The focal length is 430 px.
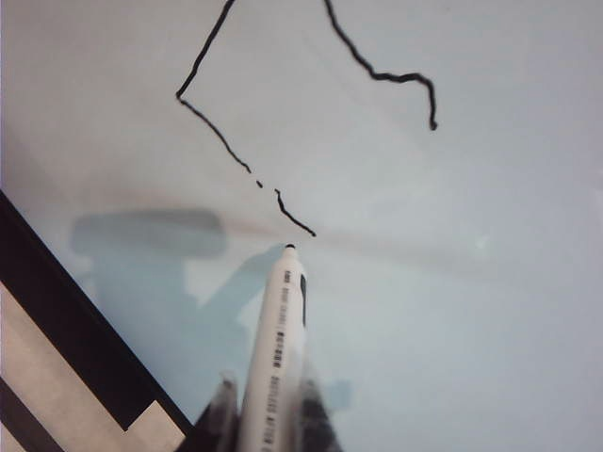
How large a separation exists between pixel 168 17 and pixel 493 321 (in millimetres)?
175

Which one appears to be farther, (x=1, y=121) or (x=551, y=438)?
(x=1, y=121)

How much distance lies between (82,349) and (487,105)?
11.42 inches

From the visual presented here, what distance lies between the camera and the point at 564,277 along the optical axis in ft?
0.46

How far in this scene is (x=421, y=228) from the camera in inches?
6.26

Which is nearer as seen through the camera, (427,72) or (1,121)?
(427,72)

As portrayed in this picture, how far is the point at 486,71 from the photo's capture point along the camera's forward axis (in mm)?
129

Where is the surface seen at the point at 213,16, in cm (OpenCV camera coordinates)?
(-3.6, -8.0, 16.6)

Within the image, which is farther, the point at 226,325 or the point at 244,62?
the point at 226,325

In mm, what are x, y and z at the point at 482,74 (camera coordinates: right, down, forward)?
(53, -45, 130)

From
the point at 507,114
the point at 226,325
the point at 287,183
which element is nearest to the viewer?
the point at 507,114

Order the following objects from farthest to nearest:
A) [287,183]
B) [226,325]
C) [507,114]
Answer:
[226,325] → [287,183] → [507,114]

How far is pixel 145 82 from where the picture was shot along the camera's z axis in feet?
0.64

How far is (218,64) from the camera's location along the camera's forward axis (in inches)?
6.83

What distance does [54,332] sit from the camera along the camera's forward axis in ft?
0.94

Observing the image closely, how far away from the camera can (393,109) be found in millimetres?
146

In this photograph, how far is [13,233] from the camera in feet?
0.99

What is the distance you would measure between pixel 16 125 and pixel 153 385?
193mm

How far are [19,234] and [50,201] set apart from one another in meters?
0.05

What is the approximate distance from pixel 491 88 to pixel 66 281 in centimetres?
30.0

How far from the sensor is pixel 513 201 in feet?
0.46

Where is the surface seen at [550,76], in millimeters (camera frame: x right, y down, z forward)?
(69, -42, 122)

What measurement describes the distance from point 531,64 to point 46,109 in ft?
0.79
